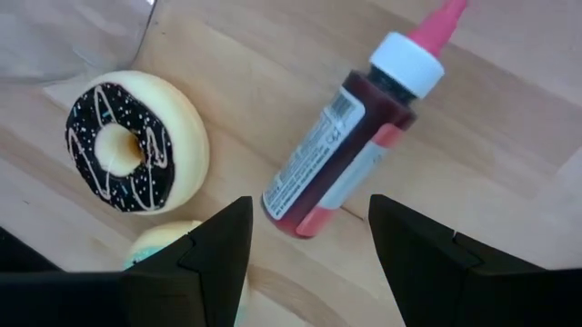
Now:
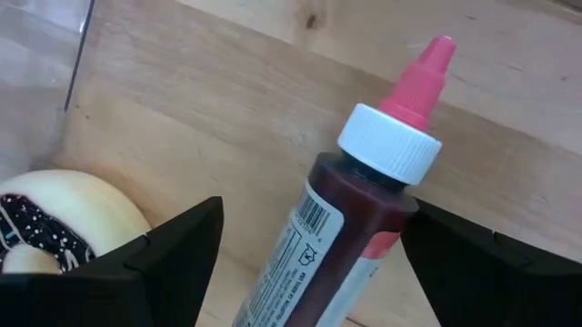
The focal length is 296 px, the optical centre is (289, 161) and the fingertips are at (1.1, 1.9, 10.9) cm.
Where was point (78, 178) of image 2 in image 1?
[156, 78]
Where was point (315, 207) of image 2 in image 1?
[345, 102]
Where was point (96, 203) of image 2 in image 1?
[170, 97]
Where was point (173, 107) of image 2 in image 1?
[234, 29]
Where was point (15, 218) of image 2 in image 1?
[112, 101]
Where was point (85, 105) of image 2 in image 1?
[163, 23]
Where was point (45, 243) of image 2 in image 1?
[131, 122]
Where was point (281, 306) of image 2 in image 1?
[306, 173]
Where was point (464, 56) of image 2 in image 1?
[475, 11]
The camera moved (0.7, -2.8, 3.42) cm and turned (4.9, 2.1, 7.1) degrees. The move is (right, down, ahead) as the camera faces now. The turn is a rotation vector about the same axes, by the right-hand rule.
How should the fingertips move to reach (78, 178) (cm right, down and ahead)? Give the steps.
Match in image 1: (156, 78)
Lens distortion: small
Corrected for the turn = (156, 78) rotated by (-4.9, -2.1, -7.1) degrees = (138, 121)
Disparity in x = 138 - 78 = 60 px
Pixels from centre = 138 - 289 = -151 px
Depth = (focal length * move right - pixels from centre * move ahead) / disparity = (296 * 0.7 - (-151) * 3.42) / 60 = (207.2 - (-516.42)) / 60 = 723.62 / 60 = 12.1 cm
Right of the camera = (x - centre x) * depth / focal length = (78 - 289) * 12.1 / 296 = -8.6 cm
Down from the camera = (y - centre y) * depth / focal length = (178 - 161) * 12.1 / 296 = 0.7 cm
From the fingertips = (right, down, depth) - fingertips = (-8.6, 0.7, 12.1) - (1.1, 1.9, 10.9) = (-9.7, -1.2, 1.2) cm
If I closed now, would that point be between the fingertips? no
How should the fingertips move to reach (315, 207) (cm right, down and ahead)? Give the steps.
Match in image 1: (345, 102)
Lens distortion: small
Corrected for the turn = (345, 102) rotated by (-4.9, -2.1, -7.1) degrees = (327, 123)
Disparity in y = 123 - 207 = -84 px
Pixels from centre = 123 - 161 = -38 px
Depth = (focal length * move down - pixels from centre * move ahead) / disparity = (296 * (-2.8) - (-38) * 3.42) / (-84) = (-828.8 - (-129.96)) / (-84) = -698.84 / (-84) = 8.3 cm
Right of the camera = (x - centre x) * depth / focal length = (315 - 289) * 8.3 / 296 = 0.7 cm
Down from the camera = (y - centre y) * depth / focal length = (207 - 161) * 8.3 / 296 = 1.3 cm
From the fingertips = (right, down, depth) - fingertips = (0.7, 1.3, 8.3) - (1.1, 1.9, 10.9) = (-0.4, -0.6, -2.6) cm
If I closed now, would that point be between the fingertips? maybe
